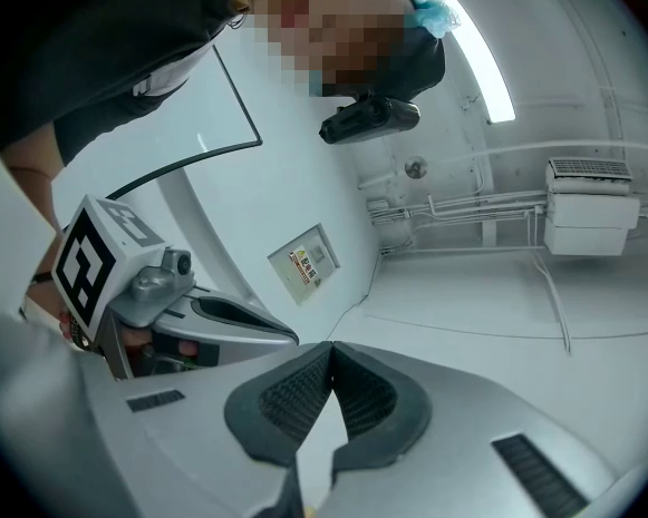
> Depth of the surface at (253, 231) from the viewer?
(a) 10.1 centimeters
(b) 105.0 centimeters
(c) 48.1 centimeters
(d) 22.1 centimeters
b
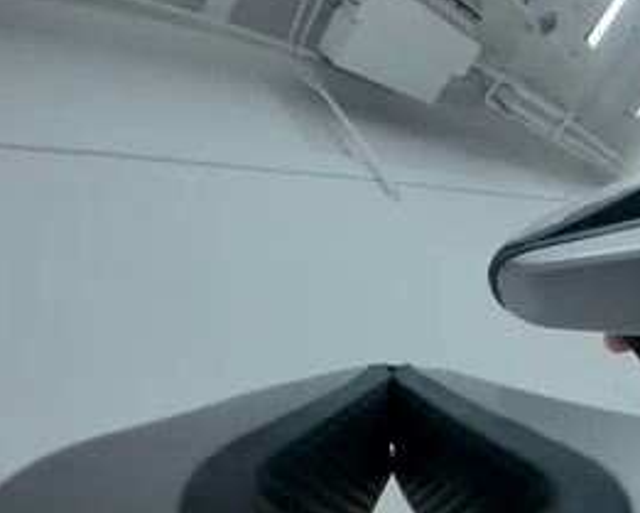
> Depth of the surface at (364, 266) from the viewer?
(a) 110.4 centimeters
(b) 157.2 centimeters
a
